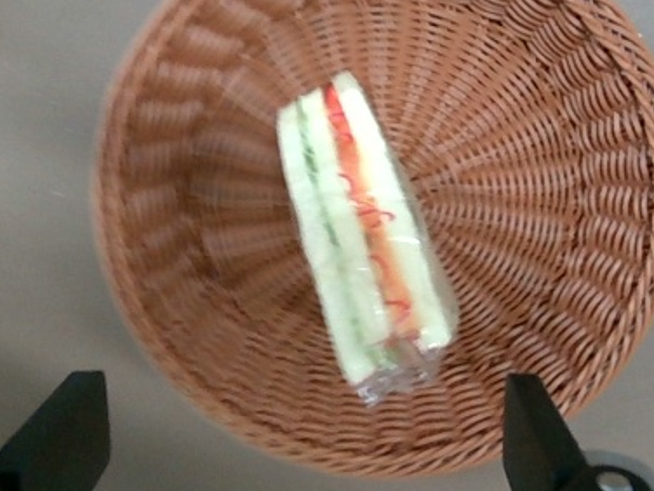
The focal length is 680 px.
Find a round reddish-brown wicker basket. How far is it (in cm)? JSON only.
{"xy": [517, 89], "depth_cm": 36.4}
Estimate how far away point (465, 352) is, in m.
0.39
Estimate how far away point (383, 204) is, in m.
0.30
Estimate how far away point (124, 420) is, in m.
0.42
